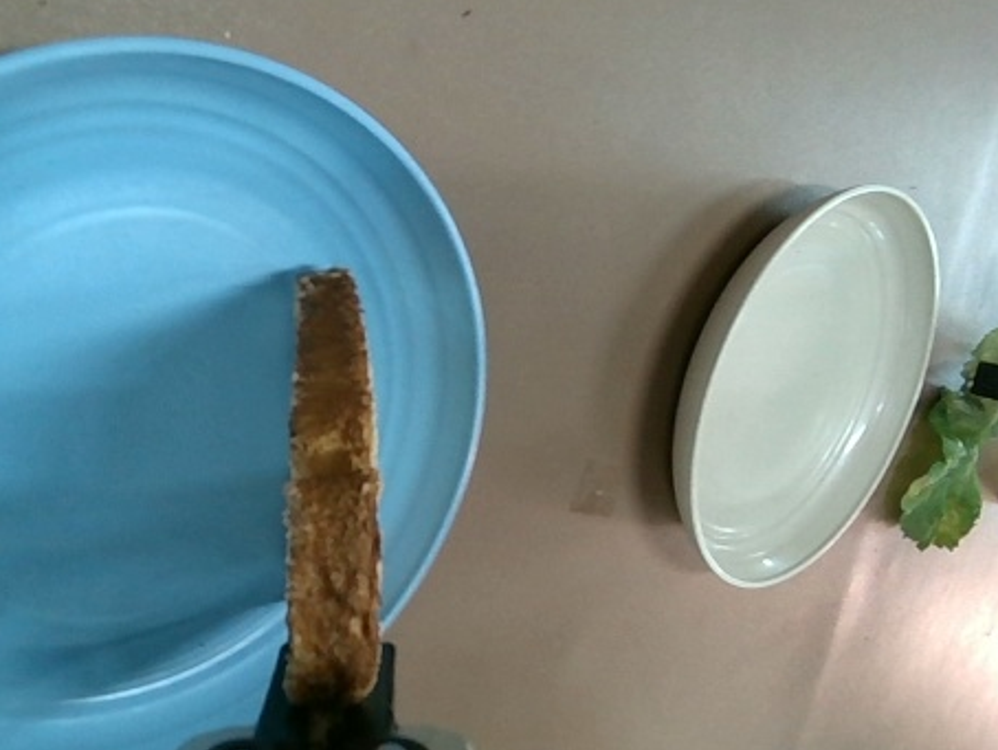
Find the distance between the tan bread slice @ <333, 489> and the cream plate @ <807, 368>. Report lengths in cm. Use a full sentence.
The distance of the tan bread slice @ <333, 489> from the cream plate @ <807, 368> is about 36.6 cm.
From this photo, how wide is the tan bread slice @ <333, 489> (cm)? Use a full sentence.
The breadth of the tan bread slice @ <333, 489> is about 1.5 cm.
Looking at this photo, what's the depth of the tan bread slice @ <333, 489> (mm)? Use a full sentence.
Seen from the camera, the tan bread slice @ <333, 489> lies at a depth of 137 mm.
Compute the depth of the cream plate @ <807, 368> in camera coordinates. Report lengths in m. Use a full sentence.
The range from the camera to the cream plate @ <807, 368> is 0.428 m.
